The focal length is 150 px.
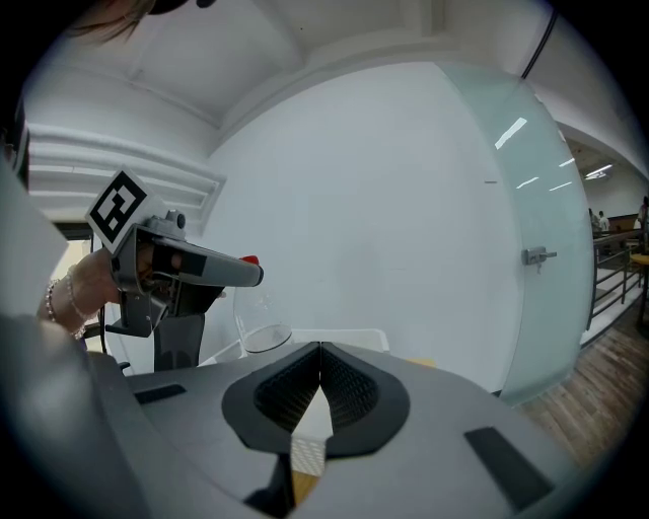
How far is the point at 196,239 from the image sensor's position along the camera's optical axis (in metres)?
1.268

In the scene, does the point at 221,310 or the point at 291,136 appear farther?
the point at 221,310

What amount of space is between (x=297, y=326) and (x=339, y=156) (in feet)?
3.552

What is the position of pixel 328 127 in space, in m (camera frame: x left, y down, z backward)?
(-0.028, -0.875, -0.788)

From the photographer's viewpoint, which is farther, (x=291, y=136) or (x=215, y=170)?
(x=215, y=170)

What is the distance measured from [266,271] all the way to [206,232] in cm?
86.1

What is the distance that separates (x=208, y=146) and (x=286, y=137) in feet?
3.994

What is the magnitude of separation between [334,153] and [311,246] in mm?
577

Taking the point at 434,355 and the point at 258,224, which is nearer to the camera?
the point at 434,355

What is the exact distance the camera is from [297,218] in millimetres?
904

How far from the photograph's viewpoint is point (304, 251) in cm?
90.1

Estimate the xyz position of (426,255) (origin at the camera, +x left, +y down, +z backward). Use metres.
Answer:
(-0.504, -0.039, -0.669)

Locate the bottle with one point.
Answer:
[255,315]

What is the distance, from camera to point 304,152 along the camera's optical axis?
0.856 m

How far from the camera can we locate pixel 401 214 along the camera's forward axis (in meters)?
0.699

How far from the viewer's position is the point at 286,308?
0.977 m

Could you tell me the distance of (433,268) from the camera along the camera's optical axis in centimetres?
65.9

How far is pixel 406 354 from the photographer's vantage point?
2.359 ft
